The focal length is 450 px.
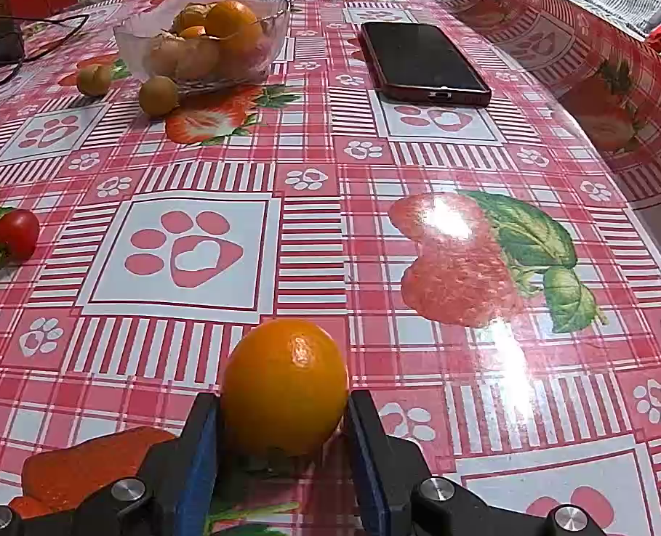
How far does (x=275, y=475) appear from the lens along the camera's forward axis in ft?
0.373

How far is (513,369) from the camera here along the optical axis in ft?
0.458

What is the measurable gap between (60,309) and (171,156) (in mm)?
107

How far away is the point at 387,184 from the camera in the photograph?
8.13 inches

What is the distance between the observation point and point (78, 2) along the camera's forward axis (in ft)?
7.625

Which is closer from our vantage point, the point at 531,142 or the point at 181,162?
the point at 181,162

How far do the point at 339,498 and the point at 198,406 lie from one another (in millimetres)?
46

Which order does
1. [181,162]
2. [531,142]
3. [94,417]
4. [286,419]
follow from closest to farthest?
[286,419], [94,417], [181,162], [531,142]

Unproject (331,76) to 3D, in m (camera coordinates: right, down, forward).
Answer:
(0.003, -0.134, 0.295)

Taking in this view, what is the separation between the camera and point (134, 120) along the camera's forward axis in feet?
0.835

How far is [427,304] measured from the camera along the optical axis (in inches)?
6.22

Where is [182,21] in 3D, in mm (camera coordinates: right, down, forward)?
(-106, -187, 287)

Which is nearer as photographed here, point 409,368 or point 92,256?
point 409,368

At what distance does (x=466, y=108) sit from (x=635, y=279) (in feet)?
0.514

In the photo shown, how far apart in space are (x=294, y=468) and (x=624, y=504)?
0.346 ft

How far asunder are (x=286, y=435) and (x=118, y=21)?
57.7 cm

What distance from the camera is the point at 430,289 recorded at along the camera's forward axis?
163 mm

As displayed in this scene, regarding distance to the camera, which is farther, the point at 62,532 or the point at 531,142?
the point at 531,142

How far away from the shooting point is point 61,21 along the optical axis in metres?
0.495

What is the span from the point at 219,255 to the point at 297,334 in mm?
75

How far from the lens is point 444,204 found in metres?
0.198

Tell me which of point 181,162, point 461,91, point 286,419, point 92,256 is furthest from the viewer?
point 461,91

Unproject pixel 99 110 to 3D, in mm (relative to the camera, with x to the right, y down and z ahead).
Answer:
(-159, -114, 271)
